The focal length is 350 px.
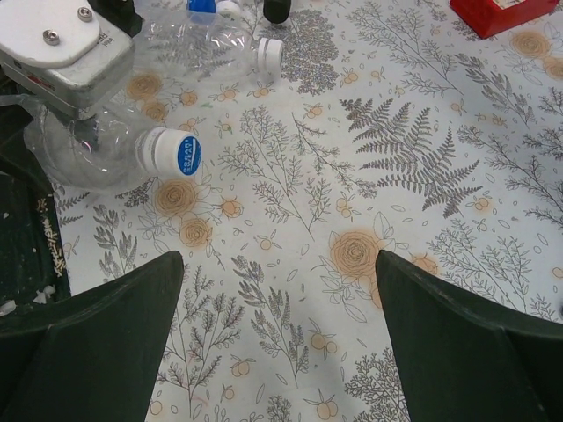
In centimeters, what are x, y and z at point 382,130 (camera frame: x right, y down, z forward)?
(9.8, -8.3, 33.8)

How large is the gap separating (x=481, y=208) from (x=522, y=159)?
0.069m

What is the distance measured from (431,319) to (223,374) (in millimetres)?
207

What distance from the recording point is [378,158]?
1.069 ft

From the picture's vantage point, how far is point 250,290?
283 mm

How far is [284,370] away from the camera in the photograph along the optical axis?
0.847 ft

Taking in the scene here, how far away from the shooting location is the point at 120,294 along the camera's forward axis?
0.095 m

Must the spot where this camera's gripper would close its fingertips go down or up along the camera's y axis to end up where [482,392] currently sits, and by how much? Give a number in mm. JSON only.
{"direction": "down", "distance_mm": 18}

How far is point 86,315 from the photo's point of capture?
80 millimetres

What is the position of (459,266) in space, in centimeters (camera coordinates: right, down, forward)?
(14.6, 4.3, 28.2)

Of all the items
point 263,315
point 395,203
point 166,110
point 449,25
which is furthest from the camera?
point 449,25

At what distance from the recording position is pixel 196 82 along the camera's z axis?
37.4 cm

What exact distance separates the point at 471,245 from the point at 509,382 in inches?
10.06

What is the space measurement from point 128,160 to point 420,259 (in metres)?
0.233

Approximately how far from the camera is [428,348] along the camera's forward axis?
0.096m

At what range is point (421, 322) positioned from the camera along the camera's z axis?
10.1 centimetres

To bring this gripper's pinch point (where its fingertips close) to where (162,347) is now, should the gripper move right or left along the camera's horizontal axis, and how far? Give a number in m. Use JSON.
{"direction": "left", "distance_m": 0.042}

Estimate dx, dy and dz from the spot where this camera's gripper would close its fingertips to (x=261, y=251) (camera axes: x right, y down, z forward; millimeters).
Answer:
(-16, 12, 146)

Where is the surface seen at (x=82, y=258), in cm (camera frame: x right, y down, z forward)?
(-17.5, 3.9, 30.1)

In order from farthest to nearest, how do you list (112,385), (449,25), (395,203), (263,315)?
(449,25), (395,203), (263,315), (112,385)

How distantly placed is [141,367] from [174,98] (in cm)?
32.1

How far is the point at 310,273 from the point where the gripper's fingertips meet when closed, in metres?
0.142

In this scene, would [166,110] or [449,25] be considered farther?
[449,25]

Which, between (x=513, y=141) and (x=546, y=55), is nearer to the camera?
(x=513, y=141)

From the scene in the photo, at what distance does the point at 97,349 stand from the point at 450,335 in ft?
0.279

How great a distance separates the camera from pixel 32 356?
0.060 m
